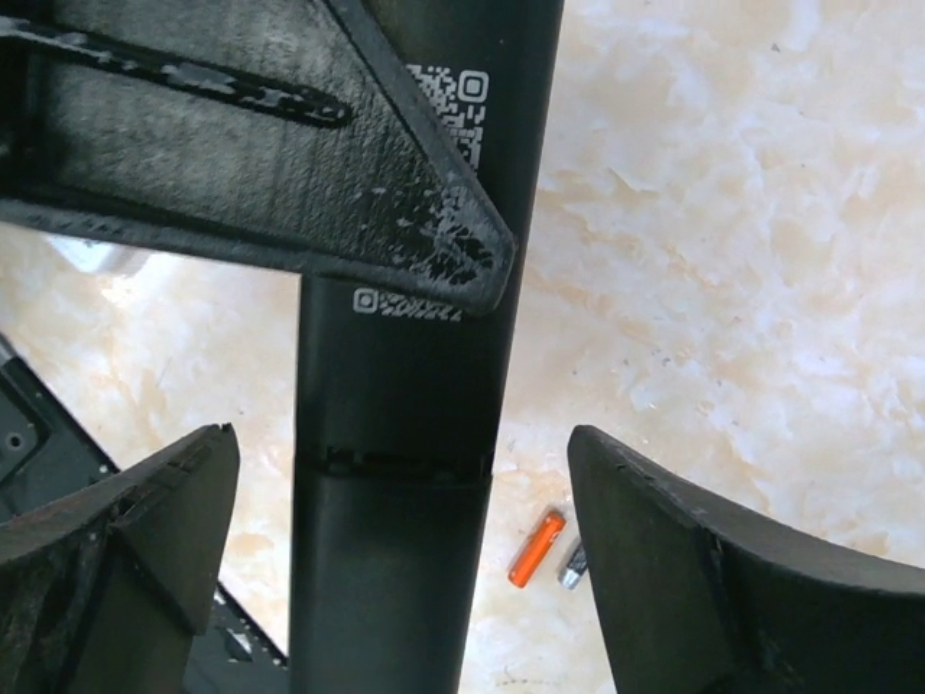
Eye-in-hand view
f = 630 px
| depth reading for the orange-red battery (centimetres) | 32.0 |
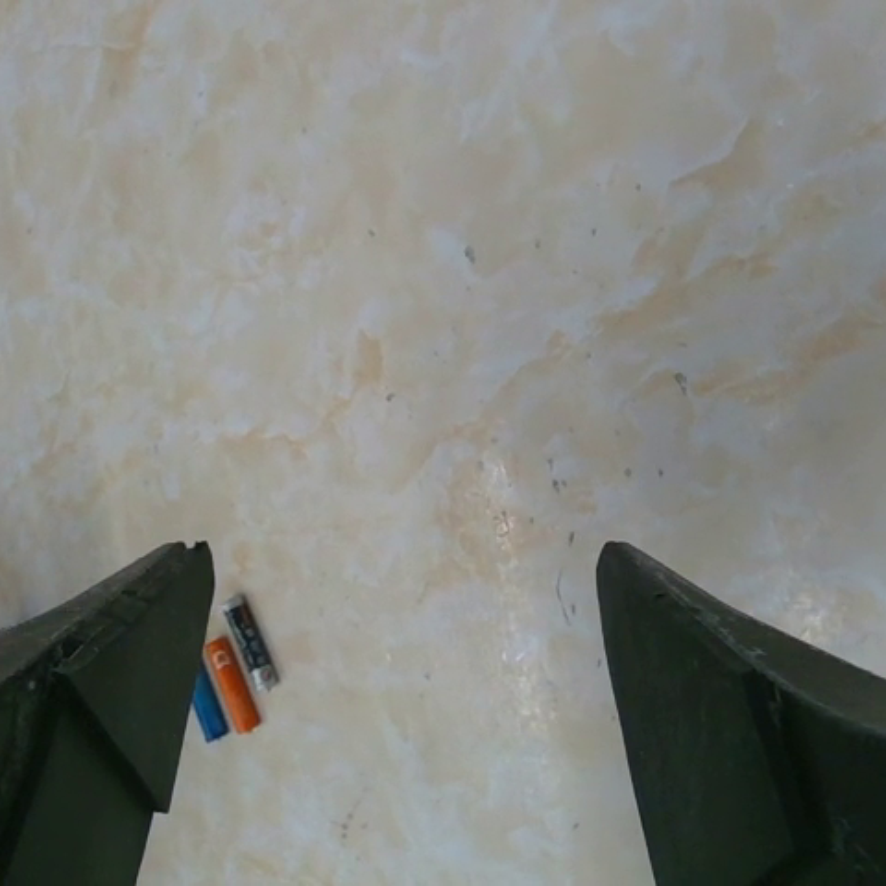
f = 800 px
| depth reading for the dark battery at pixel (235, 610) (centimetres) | 35.0 |
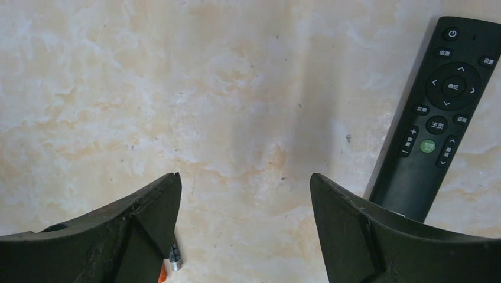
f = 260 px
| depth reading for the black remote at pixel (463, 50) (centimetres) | 15.4 |
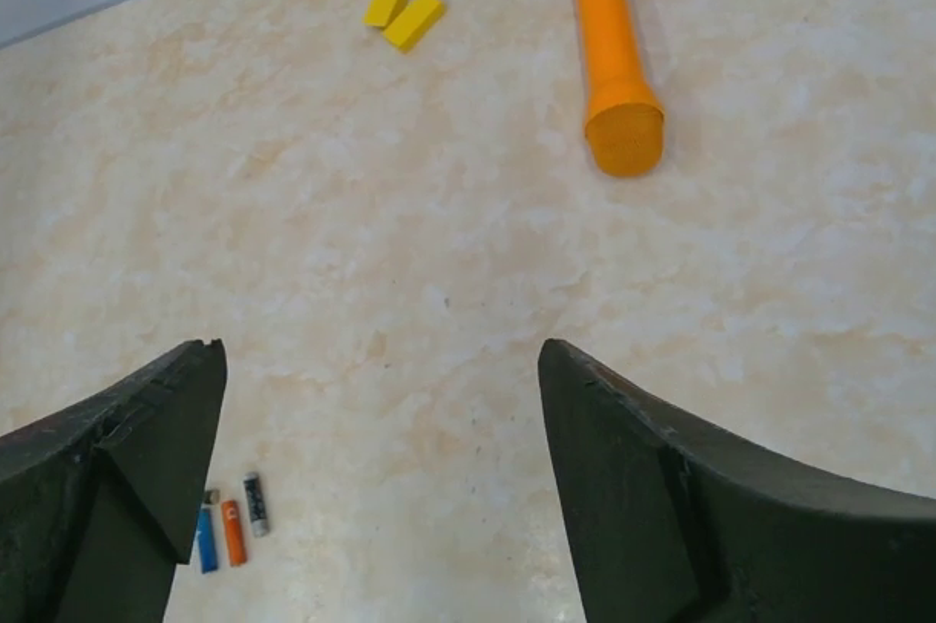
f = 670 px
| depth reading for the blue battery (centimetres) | 45.5 |
